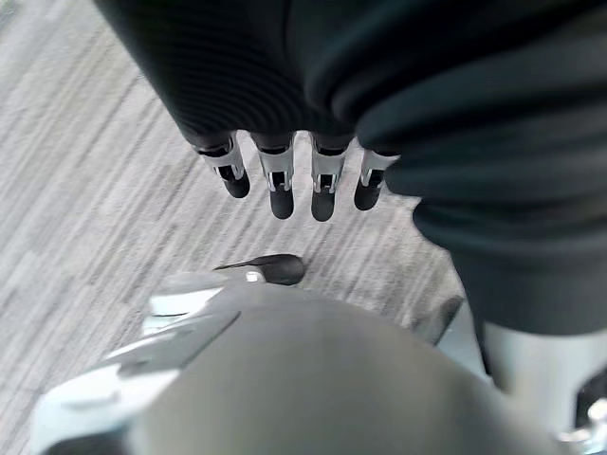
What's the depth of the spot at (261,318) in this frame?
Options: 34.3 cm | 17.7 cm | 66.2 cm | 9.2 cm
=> 17.7 cm
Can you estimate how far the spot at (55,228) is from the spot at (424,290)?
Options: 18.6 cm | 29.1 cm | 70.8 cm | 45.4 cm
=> 70.8 cm
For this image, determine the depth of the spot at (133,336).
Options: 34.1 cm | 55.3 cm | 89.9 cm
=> 55.3 cm
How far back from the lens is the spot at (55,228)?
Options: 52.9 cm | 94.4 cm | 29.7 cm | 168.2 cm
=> 52.9 cm
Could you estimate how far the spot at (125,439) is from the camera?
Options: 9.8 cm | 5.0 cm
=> 9.8 cm
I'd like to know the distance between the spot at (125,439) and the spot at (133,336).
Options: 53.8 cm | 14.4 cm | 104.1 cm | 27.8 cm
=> 53.8 cm
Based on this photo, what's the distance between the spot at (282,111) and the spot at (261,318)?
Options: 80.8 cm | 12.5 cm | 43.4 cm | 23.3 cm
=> 12.5 cm
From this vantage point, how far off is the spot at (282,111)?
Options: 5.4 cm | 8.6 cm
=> 8.6 cm
